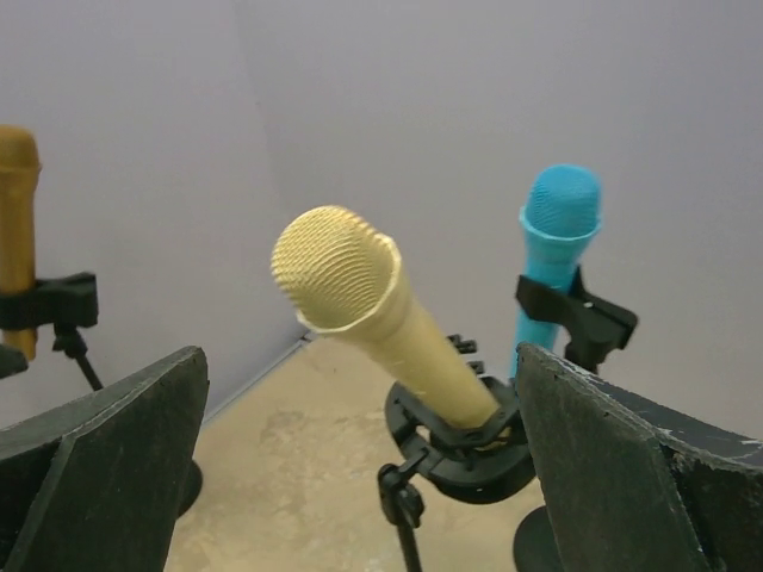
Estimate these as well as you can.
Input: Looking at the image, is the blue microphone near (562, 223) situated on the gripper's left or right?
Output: Right for the blue microphone near (562, 223).
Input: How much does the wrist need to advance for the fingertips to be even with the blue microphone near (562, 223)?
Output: About 6.6 in.
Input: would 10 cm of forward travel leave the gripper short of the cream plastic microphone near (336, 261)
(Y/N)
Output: N.
